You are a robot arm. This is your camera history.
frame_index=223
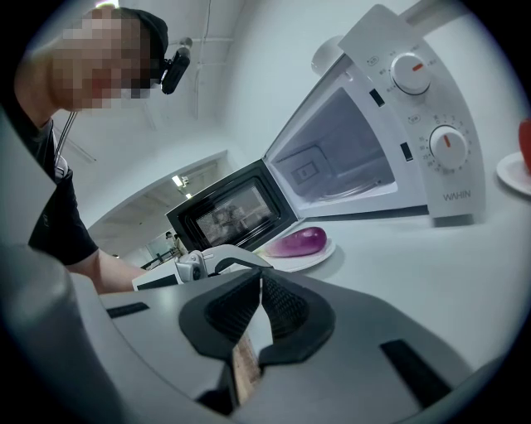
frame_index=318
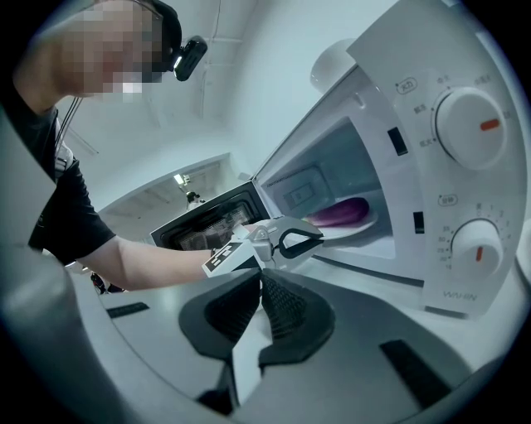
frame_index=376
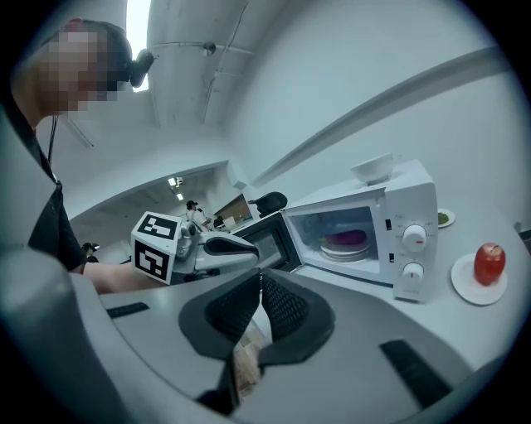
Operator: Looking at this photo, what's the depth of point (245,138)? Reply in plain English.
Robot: The estimated depth of point (245,138) from the camera is 2.023 m.
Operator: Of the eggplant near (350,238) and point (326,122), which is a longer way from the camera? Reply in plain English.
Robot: Depth comparison of the eggplant near (350,238) and point (326,122): the farther is point (326,122).
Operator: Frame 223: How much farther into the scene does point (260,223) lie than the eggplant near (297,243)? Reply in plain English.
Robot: The distance from the camera to point (260,223) exceeds that to the eggplant near (297,243) by 0.182 m.
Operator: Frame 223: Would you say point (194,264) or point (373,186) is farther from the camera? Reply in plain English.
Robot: As for point (194,264) and point (373,186), the farther away is point (373,186).
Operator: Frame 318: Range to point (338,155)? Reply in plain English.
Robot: Looking through the camera, point (338,155) is about 0.355 m away.
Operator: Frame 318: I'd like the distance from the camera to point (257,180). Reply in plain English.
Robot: Measured from the camera, point (257,180) is 0.355 m away.
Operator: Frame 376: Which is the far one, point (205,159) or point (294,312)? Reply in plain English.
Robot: Between point (205,159) and point (294,312), the object deeper in the scene is point (205,159).
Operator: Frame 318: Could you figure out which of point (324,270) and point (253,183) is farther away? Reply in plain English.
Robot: Seen from the camera, of point (324,270) and point (253,183) the further one is point (253,183).
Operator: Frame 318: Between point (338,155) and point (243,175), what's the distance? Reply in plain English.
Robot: As the crow flies, point (338,155) to point (243,175) is 2.332 m.
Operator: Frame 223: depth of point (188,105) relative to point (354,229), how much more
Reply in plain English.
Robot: Taking point (354,229) as the reference, point (188,105) is farther away by 1.693 m.
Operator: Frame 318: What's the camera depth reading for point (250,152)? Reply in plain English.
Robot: From the lens, point (250,152) is about 2.159 m away.
